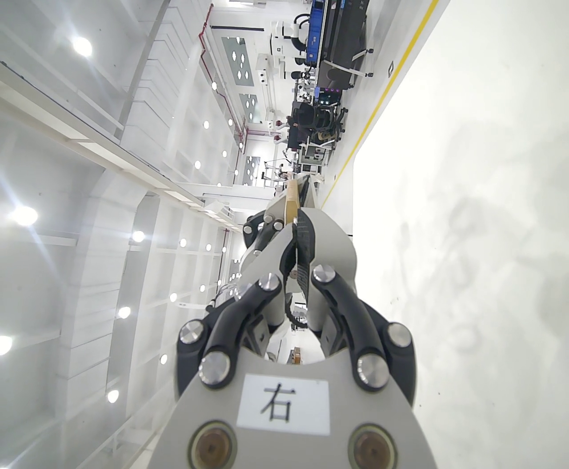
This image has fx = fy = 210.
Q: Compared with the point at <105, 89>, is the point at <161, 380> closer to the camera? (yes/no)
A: No
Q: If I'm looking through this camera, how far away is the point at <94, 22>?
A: It's roughly 3.06 m from the lens.
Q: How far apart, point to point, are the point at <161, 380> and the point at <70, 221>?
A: approx 4.00 m
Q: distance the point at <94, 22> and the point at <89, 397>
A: Close to 6.20 m.
